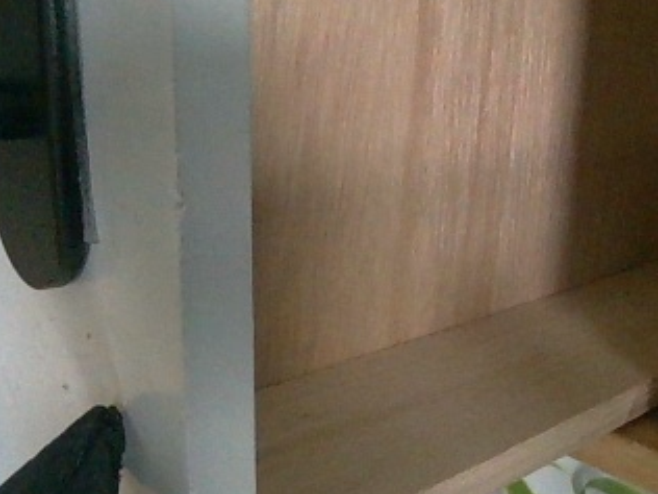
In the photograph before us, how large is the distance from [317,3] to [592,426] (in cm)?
10.3

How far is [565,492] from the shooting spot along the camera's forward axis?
52.9 cm

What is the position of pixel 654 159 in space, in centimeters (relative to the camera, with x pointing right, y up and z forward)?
(10.5, 2.8, 26.2)

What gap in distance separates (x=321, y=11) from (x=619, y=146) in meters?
0.121

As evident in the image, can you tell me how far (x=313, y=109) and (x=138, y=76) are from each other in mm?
89

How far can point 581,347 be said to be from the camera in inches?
7.87

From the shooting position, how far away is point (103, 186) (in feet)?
0.308

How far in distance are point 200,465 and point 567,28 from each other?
0.171m

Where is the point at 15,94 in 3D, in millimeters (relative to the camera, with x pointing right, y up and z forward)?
(-36, 18, 97)

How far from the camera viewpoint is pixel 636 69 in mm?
245

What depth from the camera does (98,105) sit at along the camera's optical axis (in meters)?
0.091

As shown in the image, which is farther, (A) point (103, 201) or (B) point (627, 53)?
(B) point (627, 53)

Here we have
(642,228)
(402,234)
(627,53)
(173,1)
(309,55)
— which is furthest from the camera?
(642,228)

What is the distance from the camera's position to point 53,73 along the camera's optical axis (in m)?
0.092

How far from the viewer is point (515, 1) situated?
0.669 ft

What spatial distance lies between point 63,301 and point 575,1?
0.167 meters

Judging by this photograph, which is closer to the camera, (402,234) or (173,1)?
(173,1)

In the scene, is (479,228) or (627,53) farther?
(627,53)

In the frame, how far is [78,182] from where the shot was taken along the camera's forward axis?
3.80 inches

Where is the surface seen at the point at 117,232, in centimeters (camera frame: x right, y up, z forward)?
(-2.3, 0.2, 9.3)

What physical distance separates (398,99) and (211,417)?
0.111 m

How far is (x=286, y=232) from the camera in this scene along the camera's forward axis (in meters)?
0.173

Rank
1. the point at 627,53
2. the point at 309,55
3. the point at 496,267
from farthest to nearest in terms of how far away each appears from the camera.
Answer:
the point at 627,53, the point at 496,267, the point at 309,55
